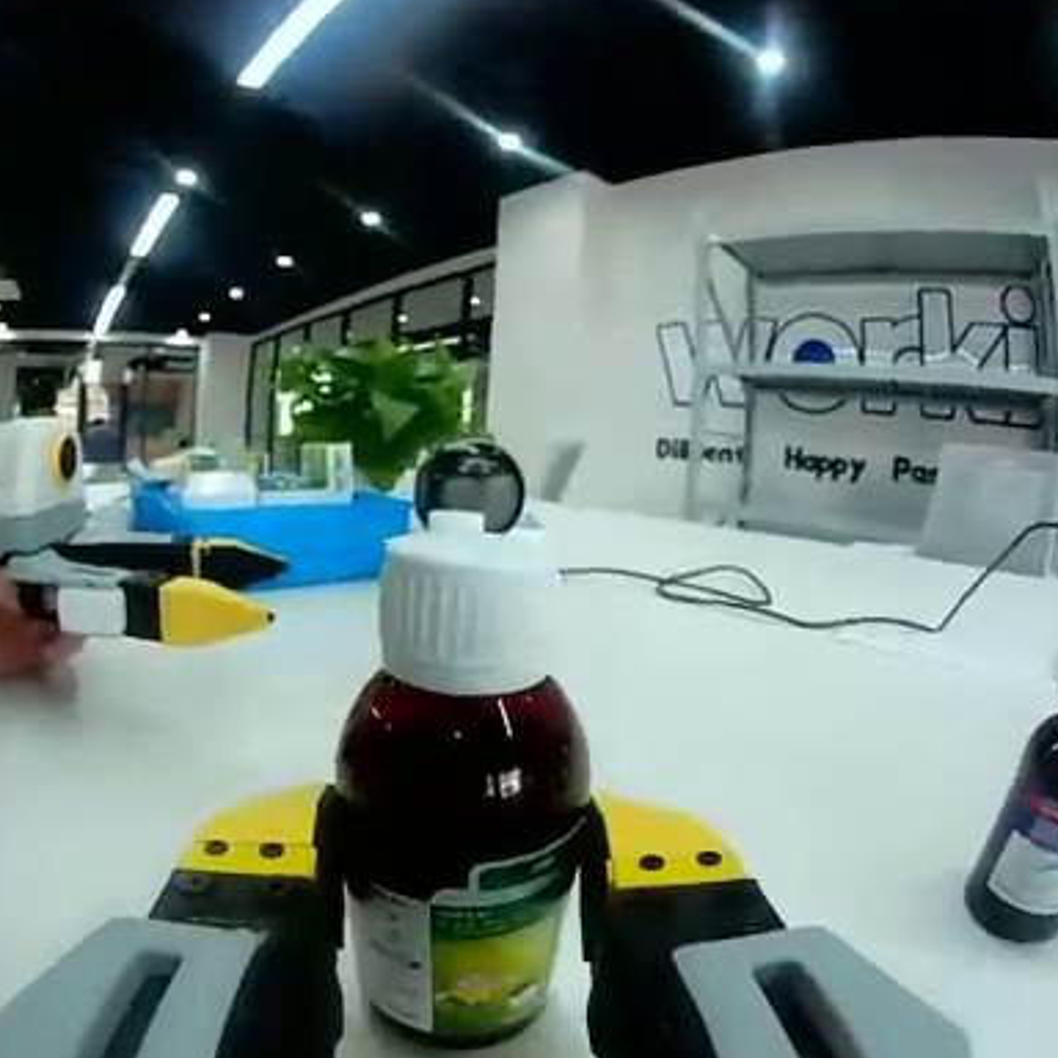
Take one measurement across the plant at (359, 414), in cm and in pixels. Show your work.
Physical span ~ 24.9 cm
Opposite edges: (293, 414), (461, 414)
Span in the image = 461 - 293 = 168 px
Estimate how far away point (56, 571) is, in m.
0.214
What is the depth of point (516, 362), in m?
3.264
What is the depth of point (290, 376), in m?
0.791
